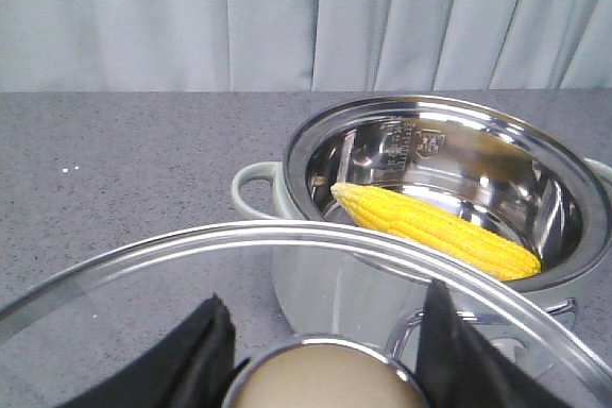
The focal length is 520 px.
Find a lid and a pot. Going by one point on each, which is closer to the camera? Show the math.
Lid: pixel (89, 320), depth ~ 40.6 cm
Pot: pixel (472, 160), depth ~ 47.4 cm
Comparison: 40.6 < 47.4
Closer to the camera: lid
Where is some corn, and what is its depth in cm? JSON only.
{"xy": [375, 208], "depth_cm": 41.8}
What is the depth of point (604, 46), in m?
0.821
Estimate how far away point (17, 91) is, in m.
0.681
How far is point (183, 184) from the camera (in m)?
0.567
